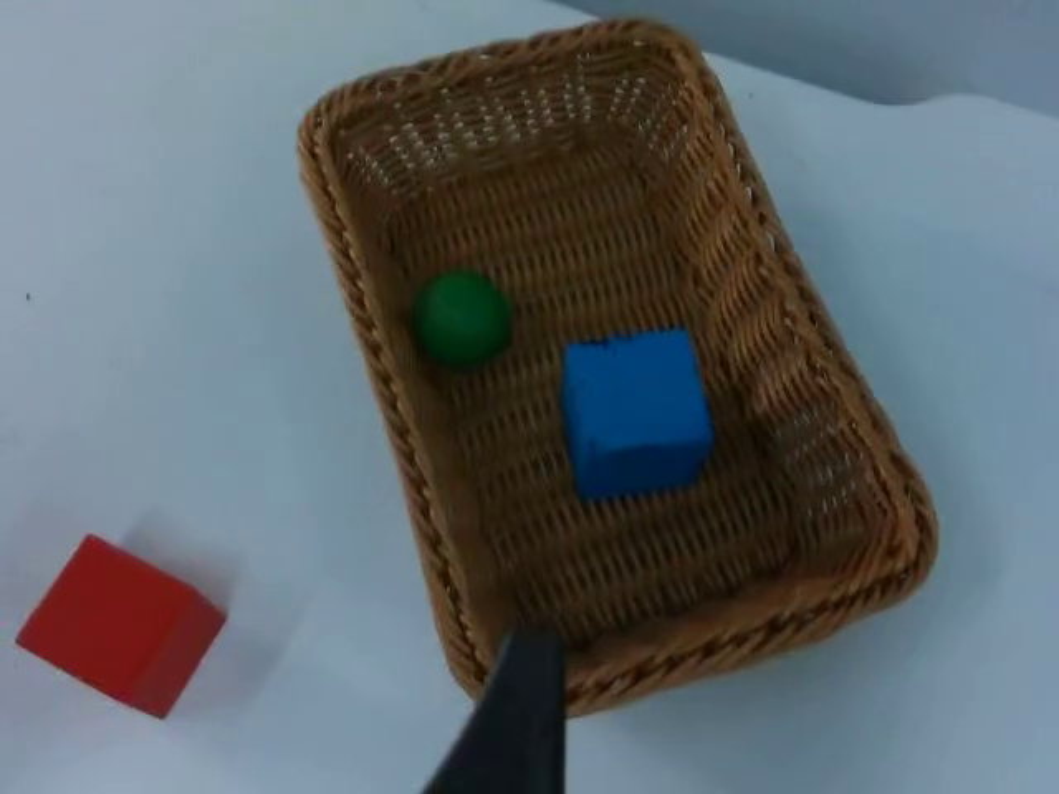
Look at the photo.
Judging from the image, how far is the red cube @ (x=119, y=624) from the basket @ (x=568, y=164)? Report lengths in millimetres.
293 mm.
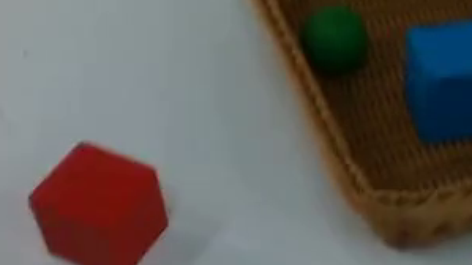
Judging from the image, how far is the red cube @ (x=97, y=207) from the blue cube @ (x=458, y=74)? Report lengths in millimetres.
208 mm.
